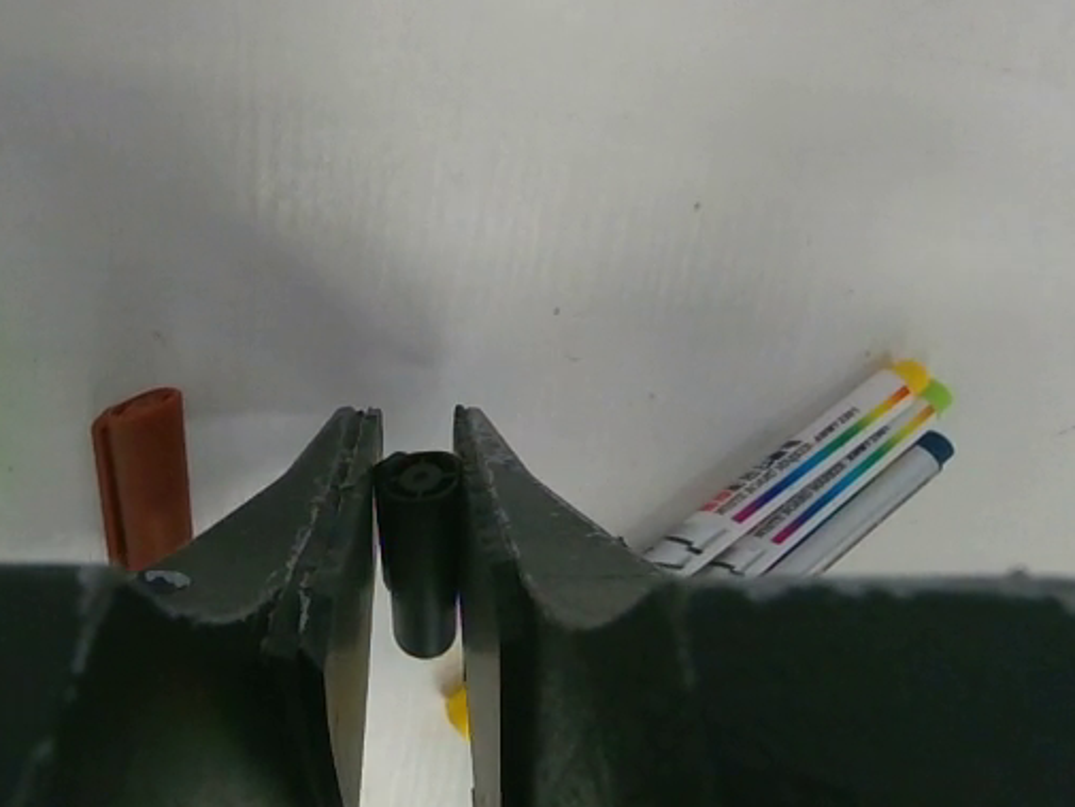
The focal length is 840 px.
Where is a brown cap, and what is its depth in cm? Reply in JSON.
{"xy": [139, 433], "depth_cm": 13.3}
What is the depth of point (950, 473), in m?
0.231
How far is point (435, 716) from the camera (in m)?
0.182
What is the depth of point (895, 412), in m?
0.201
